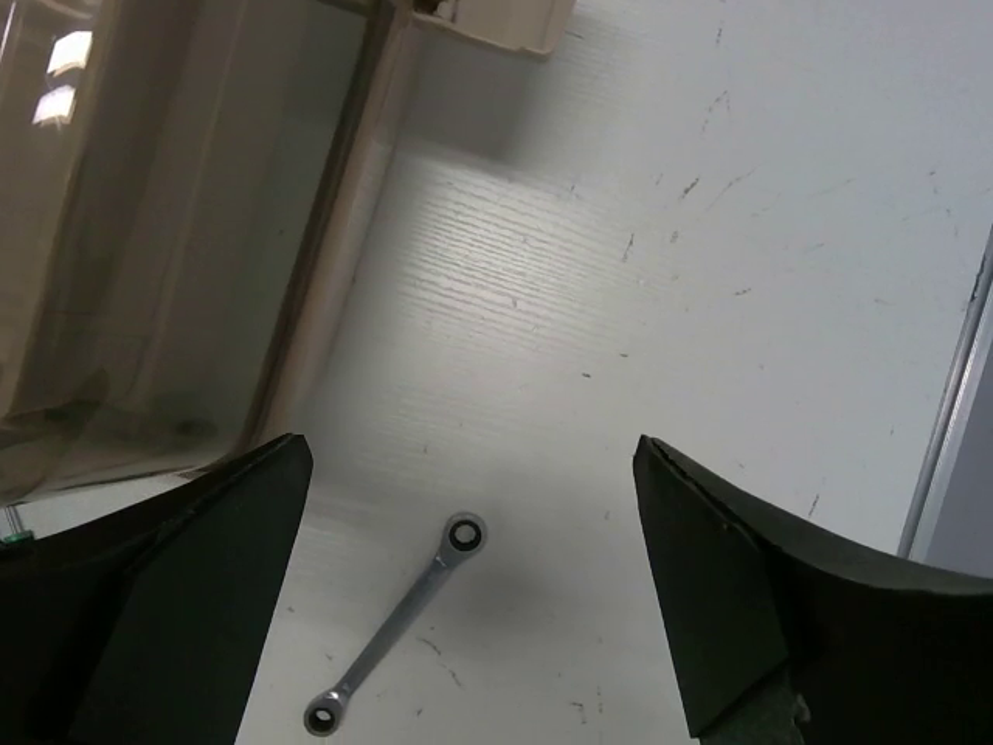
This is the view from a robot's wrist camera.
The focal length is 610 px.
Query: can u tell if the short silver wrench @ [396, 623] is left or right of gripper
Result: left
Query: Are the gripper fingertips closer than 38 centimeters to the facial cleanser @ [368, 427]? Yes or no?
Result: not in this picture
